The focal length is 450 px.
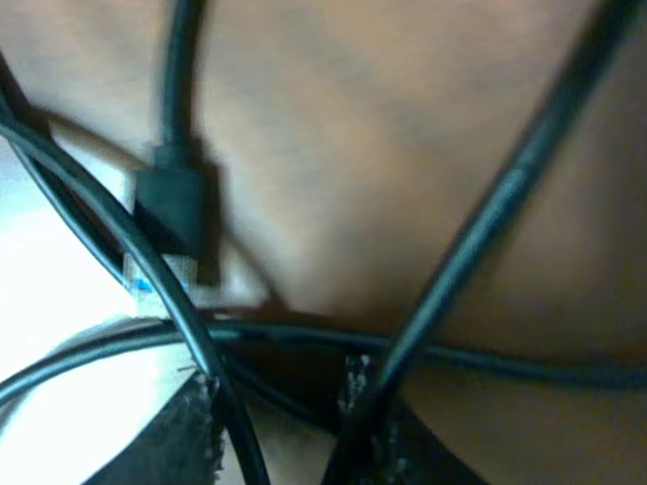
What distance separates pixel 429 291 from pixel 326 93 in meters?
0.04

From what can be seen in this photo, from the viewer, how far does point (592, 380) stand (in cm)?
9.5

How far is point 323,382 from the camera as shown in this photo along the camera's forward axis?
96 mm

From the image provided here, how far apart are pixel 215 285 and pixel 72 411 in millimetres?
46

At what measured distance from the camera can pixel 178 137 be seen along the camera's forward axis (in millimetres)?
88

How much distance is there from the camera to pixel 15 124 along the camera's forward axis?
3.27 inches

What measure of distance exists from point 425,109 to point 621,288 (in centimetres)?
5.2

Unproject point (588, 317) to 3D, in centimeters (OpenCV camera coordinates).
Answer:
(5.2, 1.5, 9.5)

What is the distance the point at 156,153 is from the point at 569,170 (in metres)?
0.08

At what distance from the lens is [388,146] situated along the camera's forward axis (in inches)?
3.54

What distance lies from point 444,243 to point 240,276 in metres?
0.04

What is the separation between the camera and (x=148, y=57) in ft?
0.28

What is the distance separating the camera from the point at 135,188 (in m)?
0.09

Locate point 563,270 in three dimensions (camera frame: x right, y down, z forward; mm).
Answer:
(47, 6, 94)

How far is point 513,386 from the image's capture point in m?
0.10

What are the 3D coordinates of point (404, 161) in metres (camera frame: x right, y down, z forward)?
(0.016, -0.016, 0.090)

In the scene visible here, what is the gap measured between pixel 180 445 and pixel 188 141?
5.7 cm

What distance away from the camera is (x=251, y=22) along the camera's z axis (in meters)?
0.09
